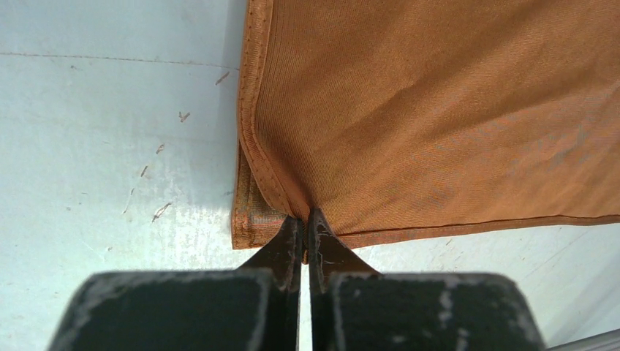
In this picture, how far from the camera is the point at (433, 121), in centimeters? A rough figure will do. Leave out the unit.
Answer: 15
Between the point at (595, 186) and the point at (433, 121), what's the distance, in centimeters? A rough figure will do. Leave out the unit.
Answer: 18
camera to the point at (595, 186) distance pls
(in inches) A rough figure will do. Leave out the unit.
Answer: 9
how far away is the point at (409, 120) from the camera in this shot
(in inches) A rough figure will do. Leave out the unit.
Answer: 6
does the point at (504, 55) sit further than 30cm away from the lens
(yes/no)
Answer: no
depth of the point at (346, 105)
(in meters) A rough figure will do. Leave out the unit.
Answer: 0.13
